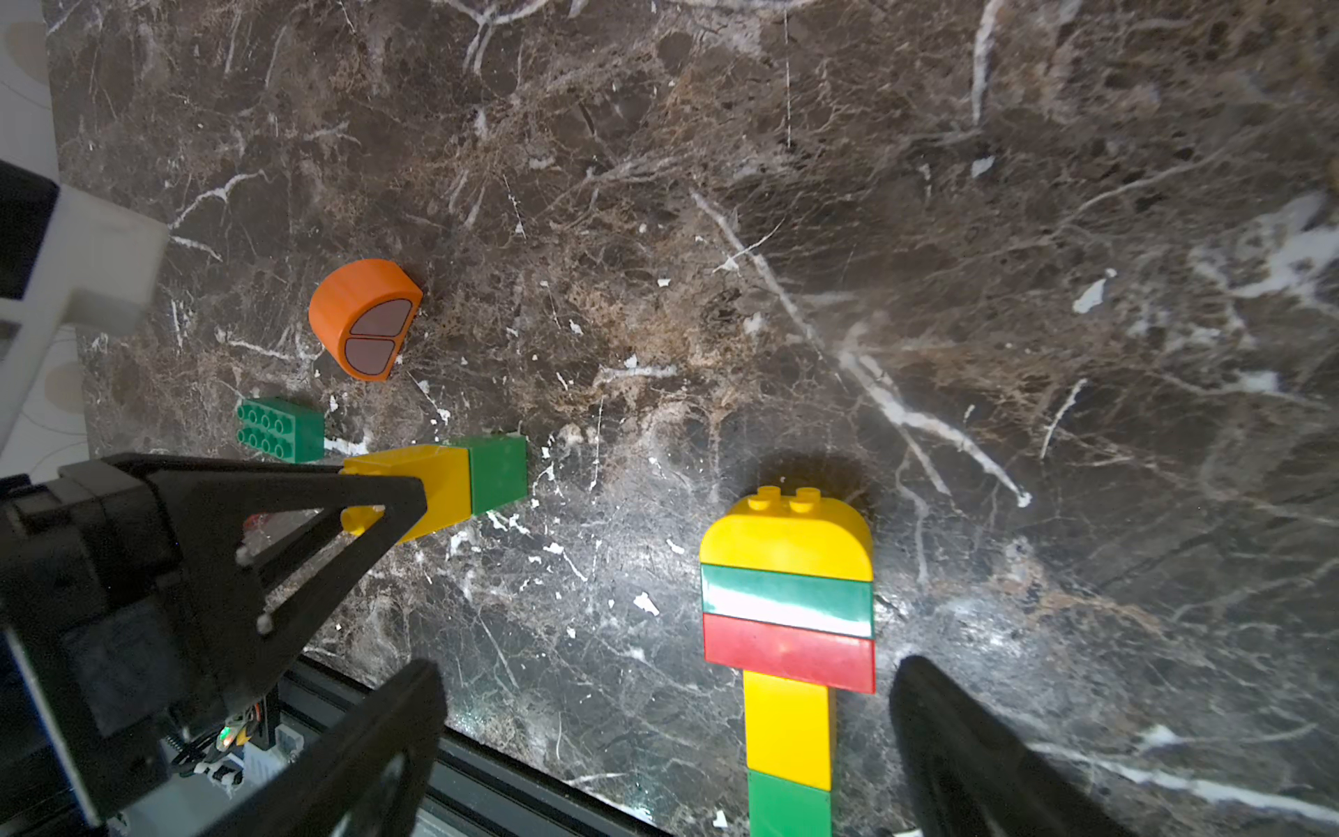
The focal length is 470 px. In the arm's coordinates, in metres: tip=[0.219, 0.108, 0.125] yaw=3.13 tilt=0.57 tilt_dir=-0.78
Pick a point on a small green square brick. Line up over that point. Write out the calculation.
Small green square brick: at (788, 806)
Going straight down, the gripper lands at: (768, 544)
Gap right in the image ≈ 0.009 m
Gap up in the image ≈ -0.096 m
Image right, in the arm's axes = (cos(yaw), sin(yaw)) = (cos(3.13), sin(3.13)) = (-1.000, 0.012)
Image up, in the arm's axes = (-sin(yaw), cos(yaw)) = (-0.012, -1.000)
Move = gap right × image right + gap up × image up = 0.009 × (-1.000, 0.012) + (-0.096) × (-0.012, -1.000) = (-0.008, 0.096) m
Goal = tip + move = (0.219, 0.108) + (-0.008, 0.096) = (0.211, 0.204) m
Distance to move = √((-0.008)² + 0.096²) = 0.096 m
Lined up before the move (within 0.02 m)? 0.096 ≥ 0.02, so no
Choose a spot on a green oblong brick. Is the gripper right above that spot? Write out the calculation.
Green oblong brick: at (830, 605)
Going straight down, the gripper lands at: (768, 544)
Gap right in the image ≈ 0.022 m
Gap up in the image ≈ -0.018 m
Image right, in the arm's axes = (cos(yaw), sin(yaw)) = (cos(3.13), sin(3.13)) = (-1.000, 0.012)
Image up, in the arm's axes = (-sin(yaw), cos(yaw)) = (-0.012, -1.000)
Move = gap right × image right + gap up × image up = 0.022 × (-1.000, 0.012) + (-0.018) × (-0.012, -1.000) = (-0.022, 0.018) m
Goal = tip + move = (0.219, 0.108) + (-0.022, 0.018) = (0.197, 0.126) m
Distance to move = √((-0.022)² + 0.018²) = 0.028 m
Lined up (within 0.02 m)? 0.028 ≥ 0.02, so no
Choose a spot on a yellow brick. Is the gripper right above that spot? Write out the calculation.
Yellow brick: at (788, 707)
Going straight down, the gripper lands at: (768, 544)
Gap right in the image ≈ 0.009 m
Gap up in the image ≈ -0.058 m
Image right, in the arm's axes = (cos(yaw), sin(yaw)) = (cos(3.13), sin(3.13)) = (-1.000, 0.012)
Image up, in the arm's axes = (-sin(yaw), cos(yaw)) = (-0.012, -1.000)
Move = gap right × image right + gap up × image up = 0.009 × (-1.000, 0.012) + (-0.058) × (-0.012, -1.000) = (-0.008, 0.058) m
Goal = tip + move = (0.219, 0.108) + (-0.008, 0.058) = (0.211, 0.166) m
Distance to move = √((-0.008)² + 0.058²) = 0.059 m
Lined up (within 0.02 m)? 0.059 ≥ 0.02, so no
